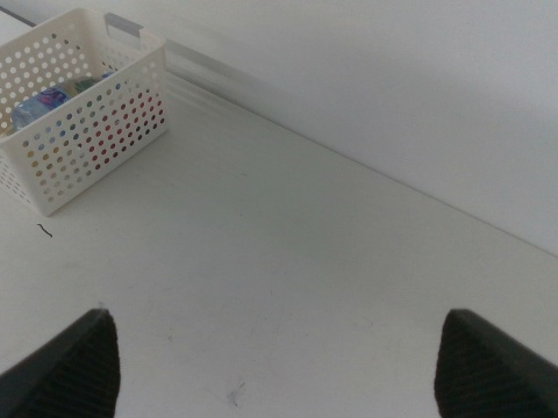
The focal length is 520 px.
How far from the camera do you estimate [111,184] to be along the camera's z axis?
0.713m

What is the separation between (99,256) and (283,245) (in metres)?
0.225

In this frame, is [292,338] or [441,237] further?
[441,237]

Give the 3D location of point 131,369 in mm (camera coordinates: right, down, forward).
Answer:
(-150, 165, 529)

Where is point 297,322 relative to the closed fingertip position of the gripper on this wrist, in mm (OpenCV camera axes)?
(20, 91, 456)

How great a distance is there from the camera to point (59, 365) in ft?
0.284

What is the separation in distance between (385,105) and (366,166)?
11.1 centimetres

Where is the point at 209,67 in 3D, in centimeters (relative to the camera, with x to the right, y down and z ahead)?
(-11.0, -22.4, 83.0)

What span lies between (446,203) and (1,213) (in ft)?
1.912

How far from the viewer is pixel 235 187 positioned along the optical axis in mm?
714

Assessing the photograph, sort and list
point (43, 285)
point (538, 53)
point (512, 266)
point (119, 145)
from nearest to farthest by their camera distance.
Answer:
1. point (538, 53)
2. point (43, 285)
3. point (512, 266)
4. point (119, 145)

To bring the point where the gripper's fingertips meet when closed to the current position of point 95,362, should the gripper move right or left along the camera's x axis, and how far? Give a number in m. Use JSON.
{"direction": "left", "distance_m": 0.035}

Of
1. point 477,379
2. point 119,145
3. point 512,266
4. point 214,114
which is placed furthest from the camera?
point 214,114

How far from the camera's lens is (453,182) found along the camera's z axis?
0.673m

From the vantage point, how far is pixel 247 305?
1.925 ft

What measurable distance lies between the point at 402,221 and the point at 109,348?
60.3 cm

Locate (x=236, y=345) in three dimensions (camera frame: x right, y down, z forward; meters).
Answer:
(-0.045, 0.144, 0.553)

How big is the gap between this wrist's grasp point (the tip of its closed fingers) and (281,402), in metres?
0.424

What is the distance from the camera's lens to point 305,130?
781 millimetres

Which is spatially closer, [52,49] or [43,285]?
[43,285]

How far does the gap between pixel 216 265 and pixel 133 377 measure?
162 millimetres

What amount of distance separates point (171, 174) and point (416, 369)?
0.404 meters

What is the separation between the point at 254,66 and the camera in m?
0.764

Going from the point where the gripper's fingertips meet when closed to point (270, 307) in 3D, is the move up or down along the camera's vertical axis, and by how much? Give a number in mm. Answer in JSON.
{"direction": "down", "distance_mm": 77}

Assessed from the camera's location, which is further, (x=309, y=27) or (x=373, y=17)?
(x=309, y=27)

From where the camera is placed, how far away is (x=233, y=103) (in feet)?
2.770

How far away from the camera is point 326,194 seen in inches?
27.93
